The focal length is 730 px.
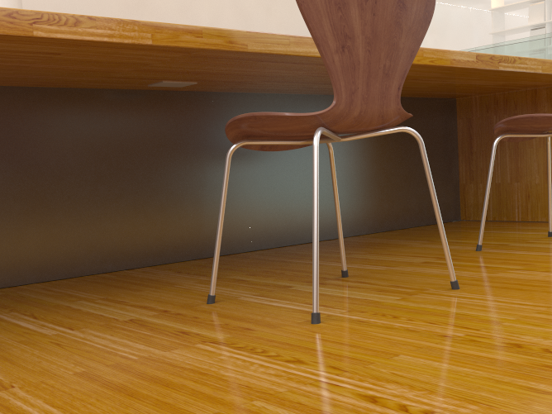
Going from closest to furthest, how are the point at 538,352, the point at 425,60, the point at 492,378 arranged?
1. the point at 492,378
2. the point at 538,352
3. the point at 425,60

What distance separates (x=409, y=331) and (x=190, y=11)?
819 centimetres

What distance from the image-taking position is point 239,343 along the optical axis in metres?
1.23

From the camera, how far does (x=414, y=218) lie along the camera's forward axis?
3.14 metres

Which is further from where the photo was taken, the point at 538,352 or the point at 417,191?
the point at 417,191

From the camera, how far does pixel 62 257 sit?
2209mm

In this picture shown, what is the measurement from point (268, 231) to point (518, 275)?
1133 millimetres

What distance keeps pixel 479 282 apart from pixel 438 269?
0.78 feet

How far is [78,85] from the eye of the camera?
2.18 m

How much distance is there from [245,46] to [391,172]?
4.80 ft

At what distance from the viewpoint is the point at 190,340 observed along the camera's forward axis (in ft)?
4.21

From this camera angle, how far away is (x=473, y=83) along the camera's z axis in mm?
2700

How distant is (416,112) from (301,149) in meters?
0.67

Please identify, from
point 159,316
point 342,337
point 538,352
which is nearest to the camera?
point 538,352

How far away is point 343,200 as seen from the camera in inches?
114

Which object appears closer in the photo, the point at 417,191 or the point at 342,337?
the point at 342,337

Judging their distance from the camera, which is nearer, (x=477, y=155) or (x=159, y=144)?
(x=159, y=144)

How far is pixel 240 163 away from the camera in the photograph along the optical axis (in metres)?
2.59

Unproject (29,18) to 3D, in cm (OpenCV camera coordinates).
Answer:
(-46, -35, 142)

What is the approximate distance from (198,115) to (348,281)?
0.95 meters

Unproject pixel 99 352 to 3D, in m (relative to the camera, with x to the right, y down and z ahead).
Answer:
(-0.29, 0.24, 1.24)

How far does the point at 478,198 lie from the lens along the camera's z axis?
3.25m

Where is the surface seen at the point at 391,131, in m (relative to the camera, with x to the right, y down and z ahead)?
(0.25, -0.16, 1.56)
